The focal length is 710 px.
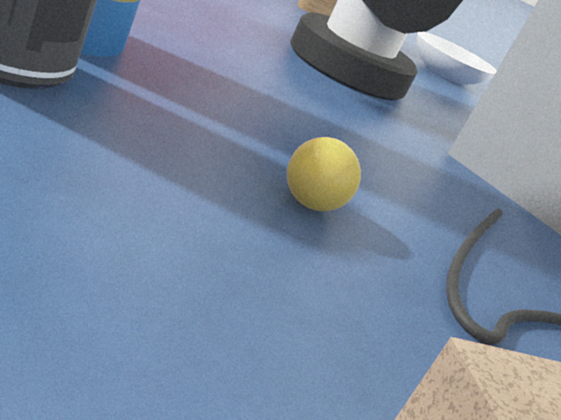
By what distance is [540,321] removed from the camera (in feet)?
1.359

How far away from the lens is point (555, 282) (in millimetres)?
483

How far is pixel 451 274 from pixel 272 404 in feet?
0.597

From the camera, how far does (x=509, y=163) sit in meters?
0.602

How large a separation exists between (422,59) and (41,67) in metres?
0.696

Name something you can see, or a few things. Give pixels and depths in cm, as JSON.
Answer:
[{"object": "bowl", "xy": [450, 64], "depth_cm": 90.6}]

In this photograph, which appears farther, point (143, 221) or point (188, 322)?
point (143, 221)

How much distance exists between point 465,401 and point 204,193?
191 mm

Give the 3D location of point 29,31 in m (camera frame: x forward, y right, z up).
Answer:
(0.372, -0.131, 0.094)

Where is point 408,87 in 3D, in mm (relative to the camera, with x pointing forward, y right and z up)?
(724, 129, 125)

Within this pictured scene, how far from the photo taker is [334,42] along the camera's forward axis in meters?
0.680

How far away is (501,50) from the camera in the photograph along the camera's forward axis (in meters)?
1.467

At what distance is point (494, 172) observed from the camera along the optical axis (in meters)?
0.612

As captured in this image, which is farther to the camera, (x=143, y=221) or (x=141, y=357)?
(x=143, y=221)

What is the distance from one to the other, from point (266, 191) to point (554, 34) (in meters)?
0.306

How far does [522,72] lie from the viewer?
0.590 metres

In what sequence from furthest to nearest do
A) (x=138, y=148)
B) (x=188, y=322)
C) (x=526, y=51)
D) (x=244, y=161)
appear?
(x=526, y=51), (x=244, y=161), (x=138, y=148), (x=188, y=322)

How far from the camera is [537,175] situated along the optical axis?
58.7 cm
